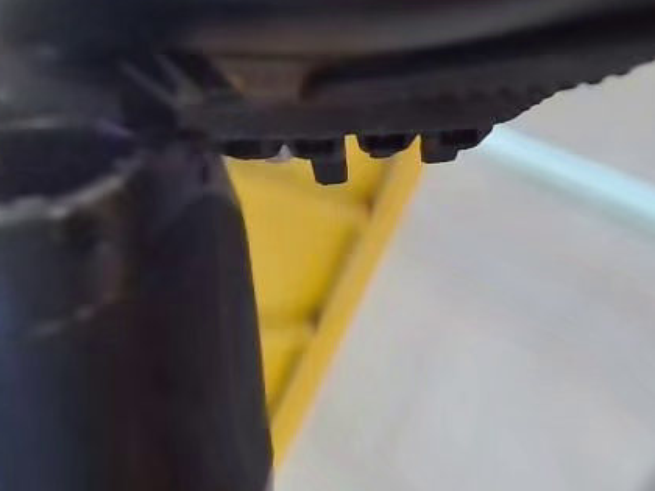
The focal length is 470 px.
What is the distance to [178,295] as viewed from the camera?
5.6 centimetres

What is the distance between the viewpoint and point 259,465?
0.067 m

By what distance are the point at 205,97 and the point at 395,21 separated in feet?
0.087

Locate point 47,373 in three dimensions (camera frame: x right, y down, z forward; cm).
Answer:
(-2.9, 1.3, 4.8)

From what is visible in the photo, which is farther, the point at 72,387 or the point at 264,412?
the point at 264,412

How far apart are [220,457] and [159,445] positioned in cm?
1.0

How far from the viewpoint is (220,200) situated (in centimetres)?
6.5

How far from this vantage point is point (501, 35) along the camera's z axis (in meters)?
0.062

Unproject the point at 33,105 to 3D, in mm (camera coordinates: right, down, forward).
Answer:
(-37, -18, 59)

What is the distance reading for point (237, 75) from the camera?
0.204 feet

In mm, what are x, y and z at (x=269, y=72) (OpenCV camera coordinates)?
(-8, -23, 62)

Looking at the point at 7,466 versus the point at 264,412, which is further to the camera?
the point at 264,412

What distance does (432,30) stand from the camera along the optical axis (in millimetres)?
60

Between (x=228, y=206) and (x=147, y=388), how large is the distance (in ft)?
0.086

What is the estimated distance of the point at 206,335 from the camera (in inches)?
2.37

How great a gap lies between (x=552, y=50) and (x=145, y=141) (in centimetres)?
5.4

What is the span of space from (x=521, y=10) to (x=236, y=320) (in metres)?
0.054

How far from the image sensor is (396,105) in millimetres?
69

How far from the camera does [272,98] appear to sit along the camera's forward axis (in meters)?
0.064

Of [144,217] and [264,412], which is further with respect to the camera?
[264,412]
